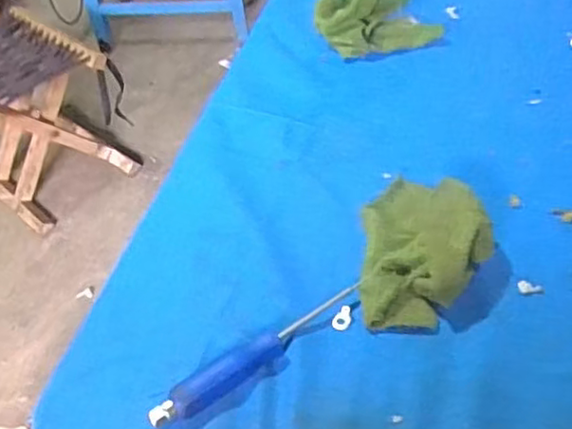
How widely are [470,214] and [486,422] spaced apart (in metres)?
0.132

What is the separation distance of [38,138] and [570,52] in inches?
41.88

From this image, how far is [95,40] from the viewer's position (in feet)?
6.054

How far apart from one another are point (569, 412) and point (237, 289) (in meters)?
0.216

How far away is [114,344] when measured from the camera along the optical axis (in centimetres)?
43.9

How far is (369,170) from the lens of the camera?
54.5 centimetres

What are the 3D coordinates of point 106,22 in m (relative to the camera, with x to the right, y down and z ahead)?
(-0.492, -0.527, 1.839)

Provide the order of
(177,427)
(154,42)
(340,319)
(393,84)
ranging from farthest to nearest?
(154,42) → (393,84) → (340,319) → (177,427)

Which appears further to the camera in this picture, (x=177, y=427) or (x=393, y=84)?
(x=393, y=84)

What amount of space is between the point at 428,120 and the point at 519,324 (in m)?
0.217

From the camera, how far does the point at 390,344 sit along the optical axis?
16.83 inches

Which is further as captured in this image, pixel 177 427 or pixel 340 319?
pixel 340 319

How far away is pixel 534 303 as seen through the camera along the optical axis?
0.443m

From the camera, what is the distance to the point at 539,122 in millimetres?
567

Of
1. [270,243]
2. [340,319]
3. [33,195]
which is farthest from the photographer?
[33,195]

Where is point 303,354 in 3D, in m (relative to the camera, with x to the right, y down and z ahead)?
(0.011, 0.088, 0.426)

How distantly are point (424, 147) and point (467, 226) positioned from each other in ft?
0.446

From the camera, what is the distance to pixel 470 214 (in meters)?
0.448

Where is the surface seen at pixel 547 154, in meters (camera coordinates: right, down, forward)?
(0.206, -0.048, 0.541)

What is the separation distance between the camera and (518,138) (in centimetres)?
55.7

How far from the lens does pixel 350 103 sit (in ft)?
2.006

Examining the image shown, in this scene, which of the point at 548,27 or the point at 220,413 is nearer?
the point at 220,413

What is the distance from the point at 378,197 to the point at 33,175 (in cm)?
109.4
